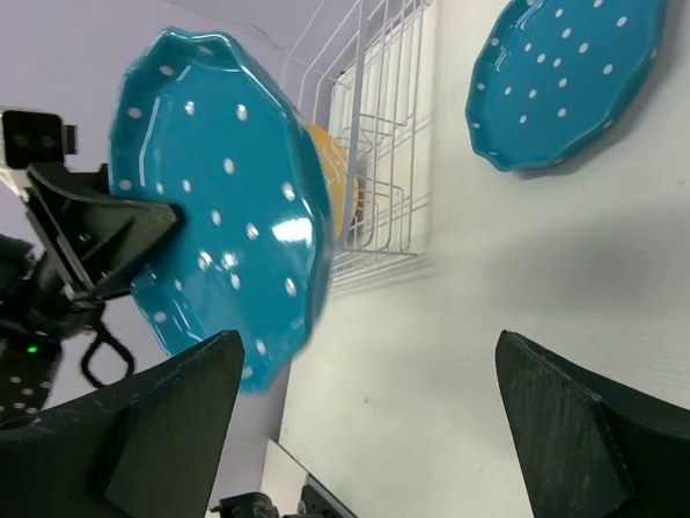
Depth estimate for the light blue plate at (210, 139), please. Give it in m.
Its depth is about 0.235 m.

Sideways distance, fingertips to the light blue plate at (210, 139) (m)?
For the light blue plate at (210, 139): 0.082 m left.

